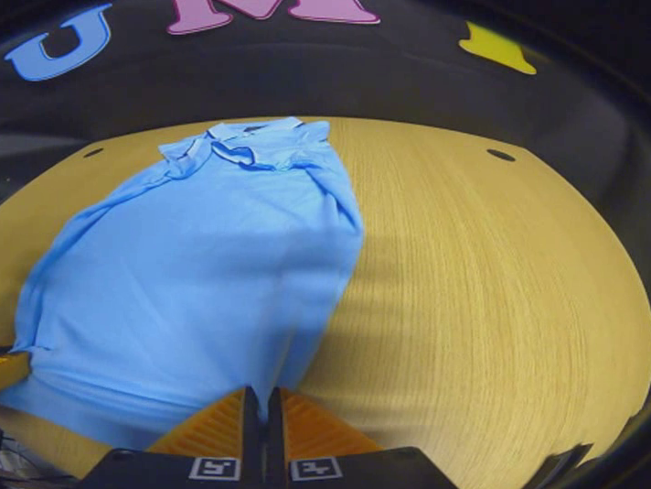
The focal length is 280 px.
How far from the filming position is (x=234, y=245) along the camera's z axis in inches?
8.57

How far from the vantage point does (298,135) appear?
17.15 inches

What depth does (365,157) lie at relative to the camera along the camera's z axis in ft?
1.22

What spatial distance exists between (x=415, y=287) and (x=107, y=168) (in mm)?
561

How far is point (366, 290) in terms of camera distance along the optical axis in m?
0.19

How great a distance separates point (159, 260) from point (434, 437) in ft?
0.83

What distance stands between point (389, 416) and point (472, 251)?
183mm

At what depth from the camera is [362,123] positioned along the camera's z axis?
521mm

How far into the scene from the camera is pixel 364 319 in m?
0.17

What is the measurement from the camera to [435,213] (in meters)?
0.28

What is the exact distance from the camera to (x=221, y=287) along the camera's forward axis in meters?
0.18

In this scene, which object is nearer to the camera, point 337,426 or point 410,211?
point 337,426

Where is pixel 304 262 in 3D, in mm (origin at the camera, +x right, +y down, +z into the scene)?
(-16, 15, 208)

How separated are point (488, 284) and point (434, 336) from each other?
8.8 cm

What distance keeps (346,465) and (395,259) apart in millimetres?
178

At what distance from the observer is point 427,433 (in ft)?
0.38

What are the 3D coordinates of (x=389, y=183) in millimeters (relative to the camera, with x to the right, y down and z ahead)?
(80, -84, 317)

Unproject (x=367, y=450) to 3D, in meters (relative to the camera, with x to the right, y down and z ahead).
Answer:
(0.022, 0.081, 0.072)

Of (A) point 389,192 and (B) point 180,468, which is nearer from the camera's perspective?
(B) point 180,468

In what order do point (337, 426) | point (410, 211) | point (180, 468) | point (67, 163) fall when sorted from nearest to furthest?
point (180, 468)
point (337, 426)
point (410, 211)
point (67, 163)

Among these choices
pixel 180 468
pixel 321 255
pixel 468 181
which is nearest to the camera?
pixel 180 468

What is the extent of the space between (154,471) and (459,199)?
375mm

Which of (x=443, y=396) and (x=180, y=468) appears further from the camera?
(x=443, y=396)
